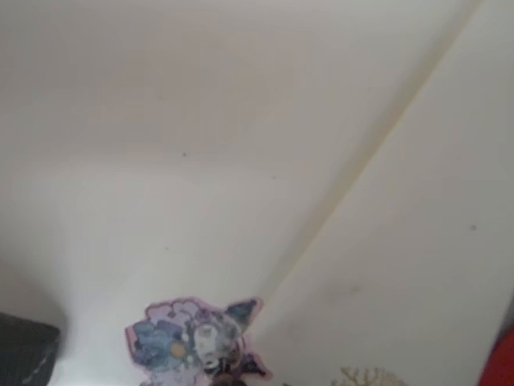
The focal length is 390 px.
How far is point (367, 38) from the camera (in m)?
0.071
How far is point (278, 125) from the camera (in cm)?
7.7
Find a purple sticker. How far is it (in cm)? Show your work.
Pixel: (188, 344)
Opposite edges: (134, 363), (247, 343)
Span in the image = sqrt((247 - 134)^2 + (363 - 343)^2) = 115 px
Physical span ≈ 2.8 cm
Depth = focal length * physical span / span in the image = 390 * 2.8 / 115 = 9.5 cm
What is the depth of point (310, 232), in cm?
8.1
